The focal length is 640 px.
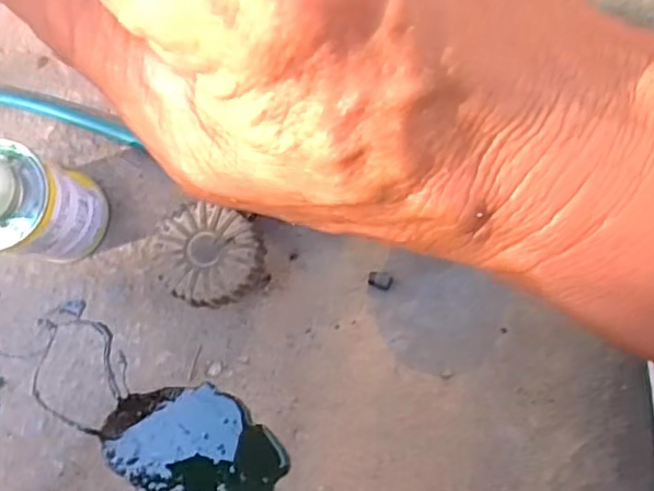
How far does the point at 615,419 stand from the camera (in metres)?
0.41

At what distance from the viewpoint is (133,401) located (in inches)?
17.80

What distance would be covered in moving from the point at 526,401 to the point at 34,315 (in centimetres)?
34.8

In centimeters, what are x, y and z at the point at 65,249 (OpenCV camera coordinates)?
(-17.3, 0.3, 42.3)

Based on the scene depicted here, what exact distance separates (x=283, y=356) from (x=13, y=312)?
19.8 centimetres

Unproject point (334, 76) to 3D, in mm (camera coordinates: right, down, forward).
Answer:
(1, -24, 91)

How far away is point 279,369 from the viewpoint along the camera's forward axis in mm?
447

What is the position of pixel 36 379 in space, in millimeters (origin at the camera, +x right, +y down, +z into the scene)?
(-207, 96, 457)

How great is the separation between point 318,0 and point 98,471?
1.477 ft

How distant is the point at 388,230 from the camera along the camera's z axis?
129 millimetres

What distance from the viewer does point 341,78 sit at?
0.09 metres

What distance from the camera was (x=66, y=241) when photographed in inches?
16.42

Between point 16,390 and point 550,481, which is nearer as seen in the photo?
point 550,481

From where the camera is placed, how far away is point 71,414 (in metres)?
0.45

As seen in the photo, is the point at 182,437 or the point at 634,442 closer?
the point at 634,442

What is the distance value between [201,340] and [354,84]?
15.00 inches

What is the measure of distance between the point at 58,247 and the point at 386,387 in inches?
9.21

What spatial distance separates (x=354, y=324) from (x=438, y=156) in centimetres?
33.9

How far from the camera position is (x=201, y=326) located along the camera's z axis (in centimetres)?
45.2

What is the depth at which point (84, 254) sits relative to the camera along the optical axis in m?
0.46
